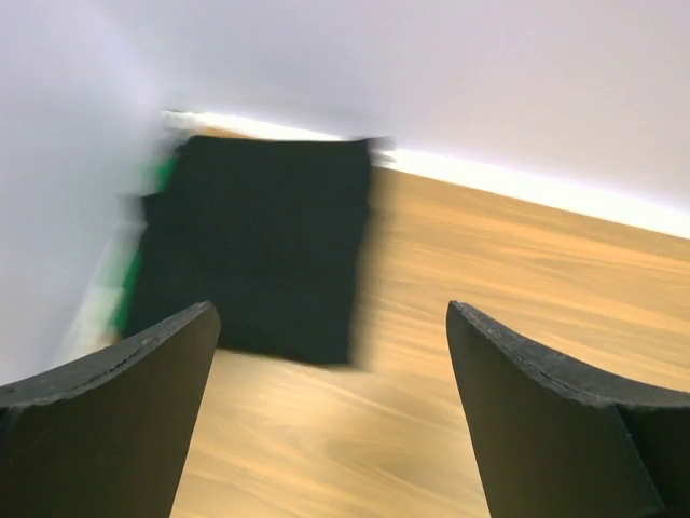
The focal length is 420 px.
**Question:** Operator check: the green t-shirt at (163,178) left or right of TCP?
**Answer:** left

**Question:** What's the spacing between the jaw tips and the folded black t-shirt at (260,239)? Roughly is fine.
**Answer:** 13 inches

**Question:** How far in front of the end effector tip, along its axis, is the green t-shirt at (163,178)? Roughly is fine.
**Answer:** 12 inches

